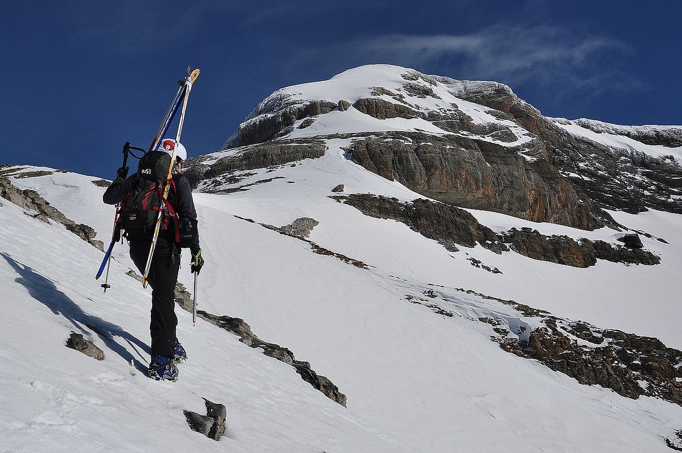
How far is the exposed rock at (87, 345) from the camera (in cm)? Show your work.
Opposite edges: (66, 340), (104, 357)
Real size ≈ 36.0 cm
Apparent size = √((104 - 66)² + (357 - 340)²) = 42 px
Focal length ≈ 450 px
Distance = focal length · real size / apparent size = 450 · 36.0 / 42 = 385.7 cm
